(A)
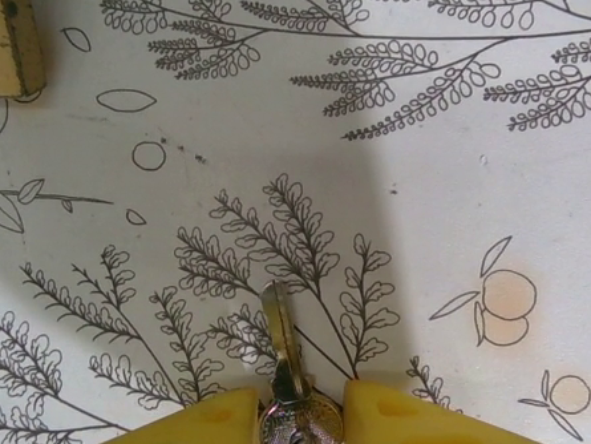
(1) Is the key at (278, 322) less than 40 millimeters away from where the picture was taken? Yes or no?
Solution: no
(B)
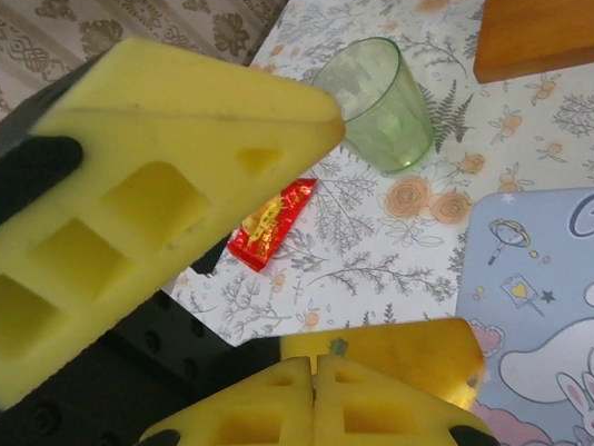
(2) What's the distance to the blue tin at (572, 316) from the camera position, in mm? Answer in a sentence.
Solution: From the viewpoint of this photo, the blue tin at (572, 316) is 186 millimeters away.
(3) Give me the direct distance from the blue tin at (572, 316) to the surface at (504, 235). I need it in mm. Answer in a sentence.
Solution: Measured in 3D, the distance from the blue tin at (572, 316) to the surface at (504, 235) is 50 millimeters.
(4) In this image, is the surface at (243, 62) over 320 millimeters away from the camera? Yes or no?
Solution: yes
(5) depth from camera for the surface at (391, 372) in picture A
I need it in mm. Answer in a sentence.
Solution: The surface at (391, 372) in picture A lies at roughly 93 millimeters from the camera.
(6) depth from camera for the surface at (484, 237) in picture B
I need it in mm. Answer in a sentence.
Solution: The surface at (484, 237) in picture B appears at a camera distance of 226 millimeters.
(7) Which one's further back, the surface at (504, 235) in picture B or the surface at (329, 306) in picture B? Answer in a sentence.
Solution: Between the surface at (504, 235) in picture B and the surface at (329, 306) in picture B, the object deeper in the scene is the surface at (329, 306) in picture B.
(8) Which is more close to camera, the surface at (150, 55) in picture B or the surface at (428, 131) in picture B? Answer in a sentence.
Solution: In the depth comparison of the surface at (150, 55) in picture B and the surface at (428, 131) in picture B, the closer one is the surface at (150, 55) in picture B.
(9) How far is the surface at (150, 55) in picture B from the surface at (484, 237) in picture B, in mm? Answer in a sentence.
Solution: Between the surface at (150, 55) in picture B and the surface at (484, 237) in picture B, the distance is 206 millimeters.
